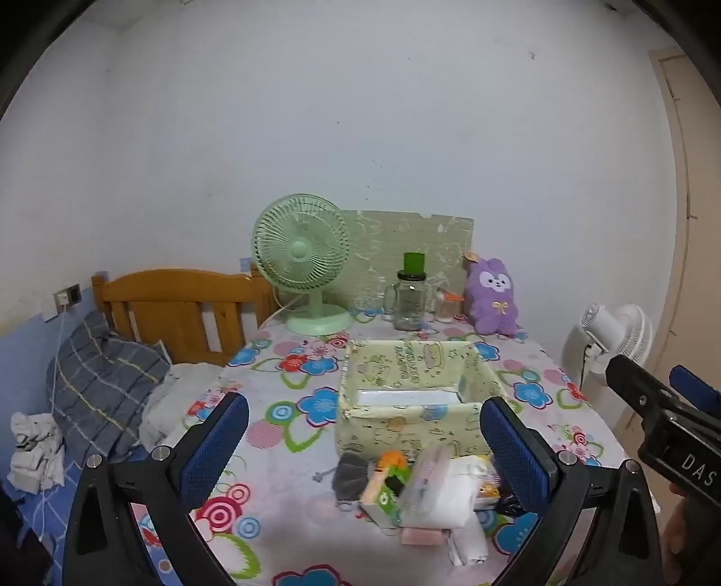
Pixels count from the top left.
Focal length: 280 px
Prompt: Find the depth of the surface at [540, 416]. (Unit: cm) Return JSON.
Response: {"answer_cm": 36.8}

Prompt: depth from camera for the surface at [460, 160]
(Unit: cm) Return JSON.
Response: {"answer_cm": 65.0}

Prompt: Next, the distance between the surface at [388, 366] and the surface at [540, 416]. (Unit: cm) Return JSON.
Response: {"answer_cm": 27.3}

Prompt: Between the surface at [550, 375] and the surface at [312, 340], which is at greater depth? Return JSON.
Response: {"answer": "surface at [312, 340]"}

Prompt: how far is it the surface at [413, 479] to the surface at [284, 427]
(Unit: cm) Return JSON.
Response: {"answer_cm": 20.9}

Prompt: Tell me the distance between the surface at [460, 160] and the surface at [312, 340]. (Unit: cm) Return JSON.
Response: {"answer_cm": 62.2}

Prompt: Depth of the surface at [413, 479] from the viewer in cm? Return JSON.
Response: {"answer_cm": 23.6}

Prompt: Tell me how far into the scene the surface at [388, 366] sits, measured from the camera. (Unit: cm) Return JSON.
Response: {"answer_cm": 42.0}

